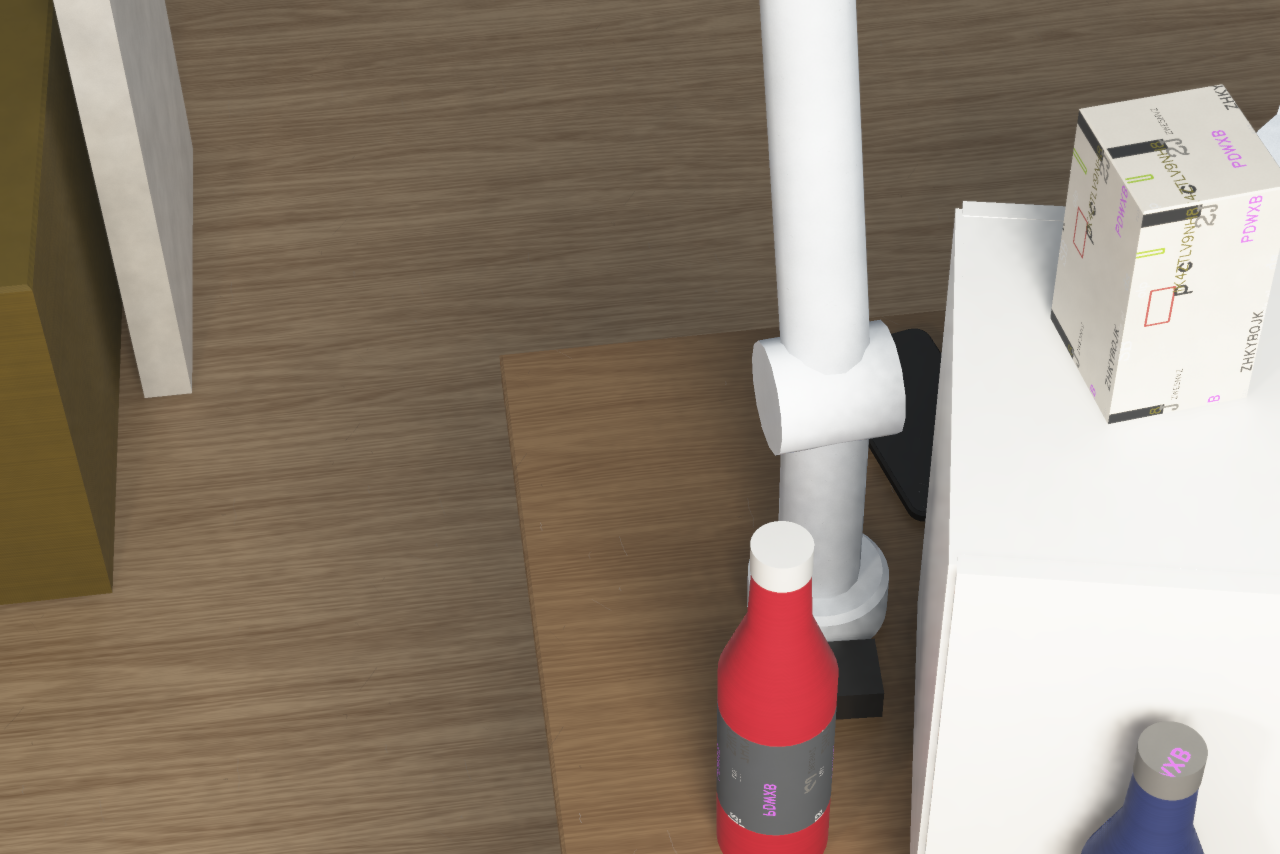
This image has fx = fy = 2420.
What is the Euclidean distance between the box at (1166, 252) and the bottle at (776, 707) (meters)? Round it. 0.3
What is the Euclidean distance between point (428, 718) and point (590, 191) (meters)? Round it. 0.8
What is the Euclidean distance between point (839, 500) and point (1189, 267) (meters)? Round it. 0.3
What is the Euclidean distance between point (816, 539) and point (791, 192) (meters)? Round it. 0.2
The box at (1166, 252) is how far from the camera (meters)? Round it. 1.0
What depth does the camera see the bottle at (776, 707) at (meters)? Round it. 1.2
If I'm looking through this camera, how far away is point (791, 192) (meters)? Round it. 1.2
